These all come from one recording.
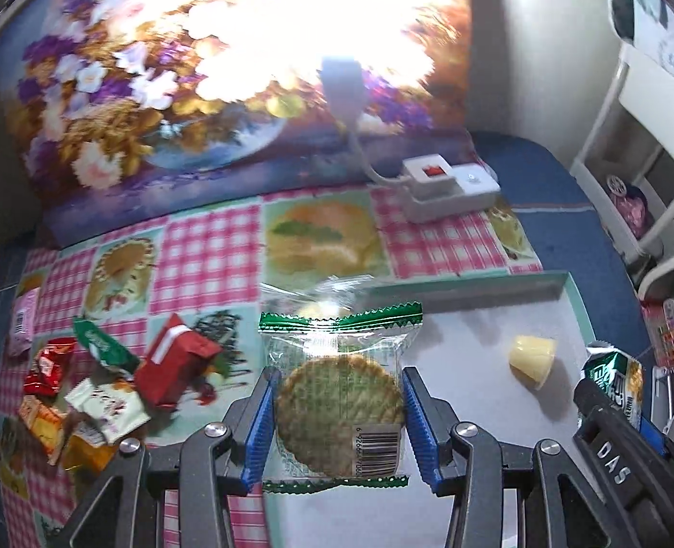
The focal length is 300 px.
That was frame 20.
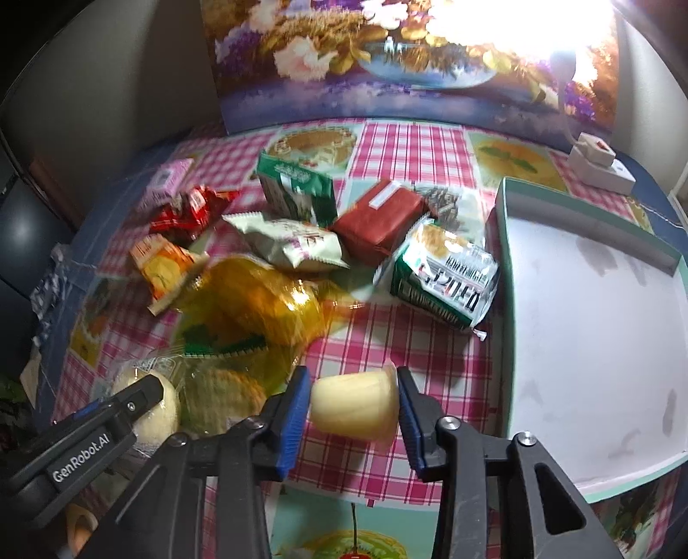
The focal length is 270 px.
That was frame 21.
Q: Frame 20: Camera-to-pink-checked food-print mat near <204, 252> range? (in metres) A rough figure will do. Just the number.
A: 0.29
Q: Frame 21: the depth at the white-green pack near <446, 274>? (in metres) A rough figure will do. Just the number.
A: 0.15
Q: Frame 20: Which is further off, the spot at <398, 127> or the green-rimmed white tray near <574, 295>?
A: spot at <398, 127>
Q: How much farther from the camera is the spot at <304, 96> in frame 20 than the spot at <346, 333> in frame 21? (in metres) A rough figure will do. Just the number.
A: 0.09
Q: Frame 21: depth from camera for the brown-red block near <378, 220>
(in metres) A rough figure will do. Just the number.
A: 0.17
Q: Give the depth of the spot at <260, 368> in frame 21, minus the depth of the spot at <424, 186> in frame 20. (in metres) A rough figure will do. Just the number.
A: -0.12
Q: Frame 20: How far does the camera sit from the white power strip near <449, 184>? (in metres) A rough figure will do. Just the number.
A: 0.27
